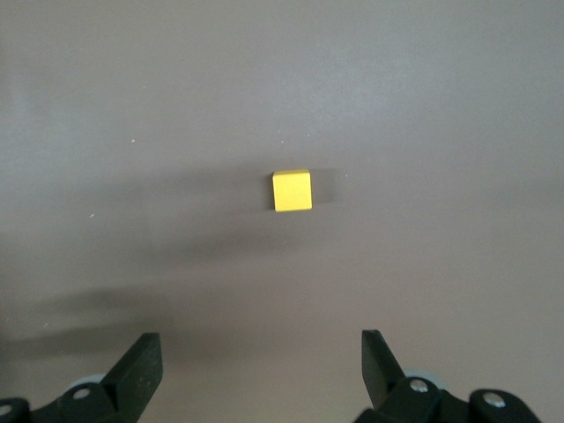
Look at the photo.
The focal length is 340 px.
Operator: teleop check: sideways distance from claw to the block near <292, 190> (millimeters)?
Robot: Right: 25 mm
Operator: How much approach distance remains between the fingertips and the block near <292, 190> (millimeters)?
Robot: About 311 mm
Operator: Compute the up-down displacement of the block near <292, 190> from the gripper's pointing axis in the gripper's frame. (in millimeters)
Robot: Up: 54 mm
